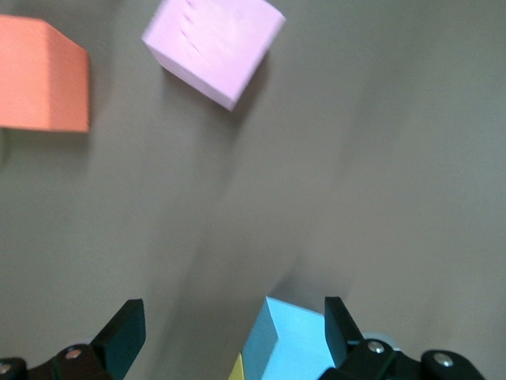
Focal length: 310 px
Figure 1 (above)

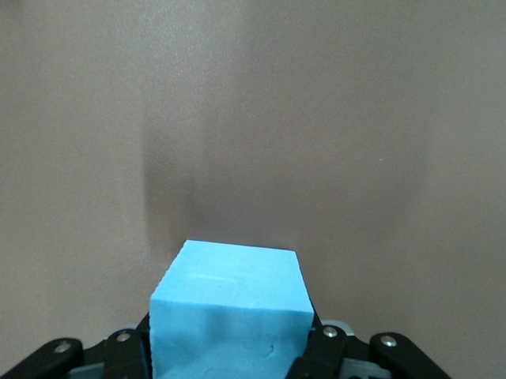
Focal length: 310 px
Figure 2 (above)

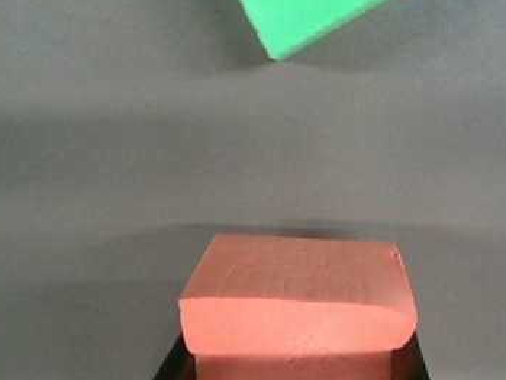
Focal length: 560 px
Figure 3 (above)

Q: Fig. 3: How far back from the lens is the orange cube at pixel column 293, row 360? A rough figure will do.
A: 14 centimetres
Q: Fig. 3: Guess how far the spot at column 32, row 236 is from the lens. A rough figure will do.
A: 25 centimetres
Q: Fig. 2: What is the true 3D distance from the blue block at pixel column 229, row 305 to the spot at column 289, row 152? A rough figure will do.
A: 8 centimetres
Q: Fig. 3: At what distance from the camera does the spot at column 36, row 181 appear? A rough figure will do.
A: 24 centimetres
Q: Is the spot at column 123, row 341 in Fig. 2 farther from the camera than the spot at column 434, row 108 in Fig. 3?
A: No
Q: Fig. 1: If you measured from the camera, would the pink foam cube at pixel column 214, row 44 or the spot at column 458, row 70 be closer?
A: The pink foam cube at pixel column 214, row 44
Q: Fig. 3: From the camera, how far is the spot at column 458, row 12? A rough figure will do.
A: 21 centimetres
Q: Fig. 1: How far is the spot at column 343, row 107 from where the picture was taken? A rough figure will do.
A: 26 centimetres
